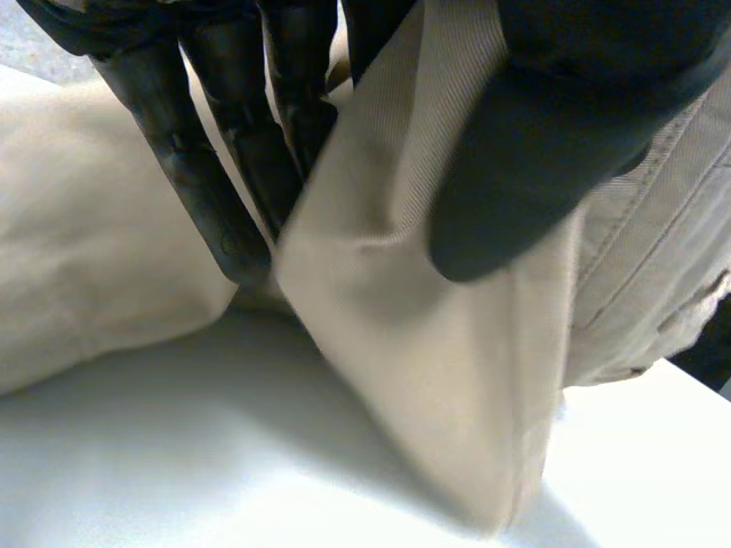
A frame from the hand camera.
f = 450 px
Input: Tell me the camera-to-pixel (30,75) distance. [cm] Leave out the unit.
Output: 54.2
